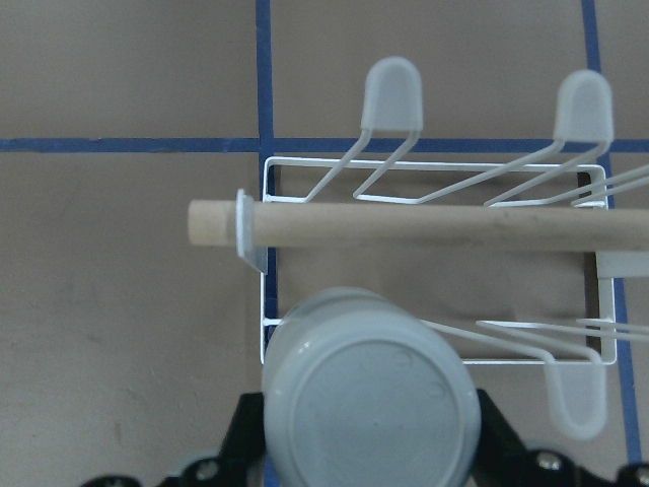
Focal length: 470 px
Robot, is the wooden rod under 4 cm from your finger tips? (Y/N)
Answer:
N.
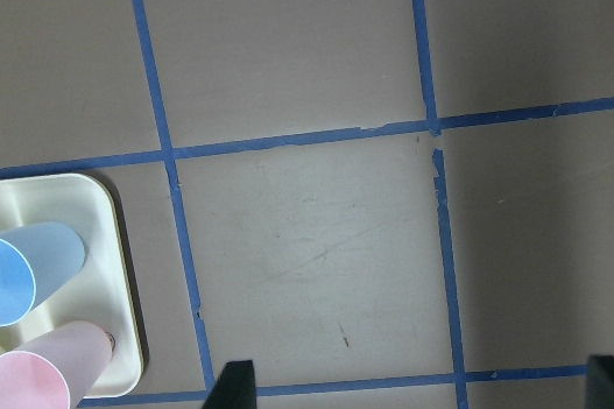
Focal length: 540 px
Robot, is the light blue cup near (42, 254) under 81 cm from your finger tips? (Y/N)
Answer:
Y.
